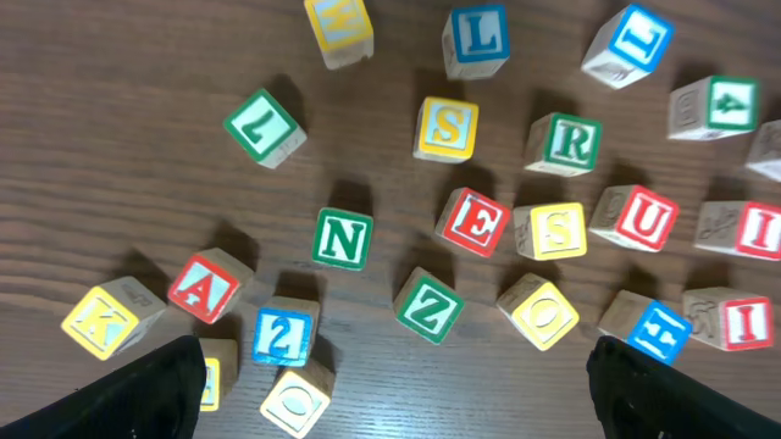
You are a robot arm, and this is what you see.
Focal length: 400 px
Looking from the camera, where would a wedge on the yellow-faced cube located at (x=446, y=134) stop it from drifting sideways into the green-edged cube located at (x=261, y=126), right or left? left
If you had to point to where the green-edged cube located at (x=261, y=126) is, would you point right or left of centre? left
